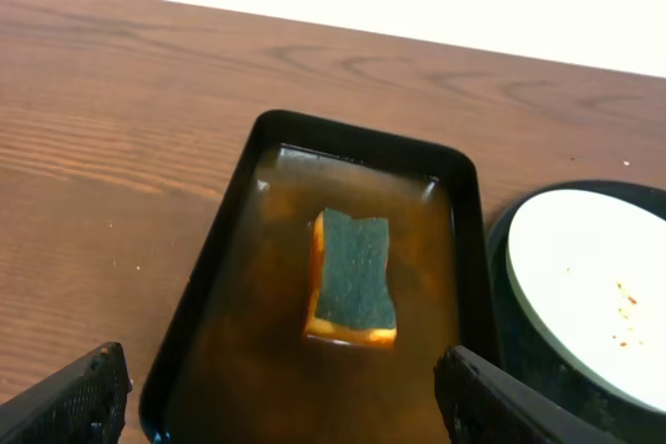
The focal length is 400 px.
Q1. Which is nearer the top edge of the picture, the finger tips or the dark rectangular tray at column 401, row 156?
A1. The dark rectangular tray at column 401, row 156 is closer to the top edge than the finger tips.

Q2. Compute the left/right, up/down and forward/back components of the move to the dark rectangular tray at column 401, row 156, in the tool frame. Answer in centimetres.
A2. Move 10.4 cm right, 3.0 cm down and 27.3 cm forward.

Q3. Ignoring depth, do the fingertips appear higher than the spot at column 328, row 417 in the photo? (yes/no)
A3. Yes.

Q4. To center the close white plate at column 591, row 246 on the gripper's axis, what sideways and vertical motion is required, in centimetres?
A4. To line the gripper up with the close white plate at column 591, row 246 in its own frame, it should move 25.8 cm right and 9.1 cm down.

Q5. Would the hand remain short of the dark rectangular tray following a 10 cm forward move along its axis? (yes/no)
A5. Yes

